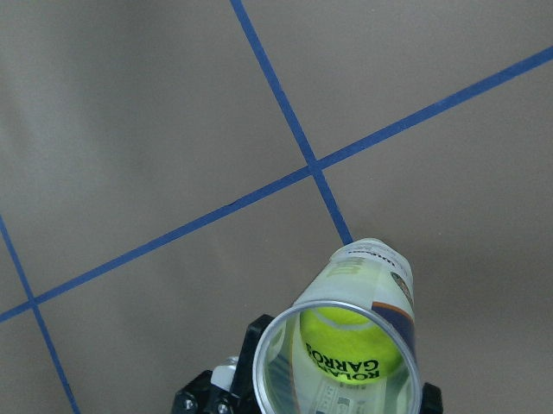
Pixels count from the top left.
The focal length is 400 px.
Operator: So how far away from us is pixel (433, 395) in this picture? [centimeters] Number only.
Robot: 19.1
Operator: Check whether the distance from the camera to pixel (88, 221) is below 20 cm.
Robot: Nope.
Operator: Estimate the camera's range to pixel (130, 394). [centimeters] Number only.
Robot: 46.9
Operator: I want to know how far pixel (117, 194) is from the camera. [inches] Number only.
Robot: 17.9
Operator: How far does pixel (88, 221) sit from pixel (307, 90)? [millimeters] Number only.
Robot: 295
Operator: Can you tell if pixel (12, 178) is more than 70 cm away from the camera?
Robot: Nope.
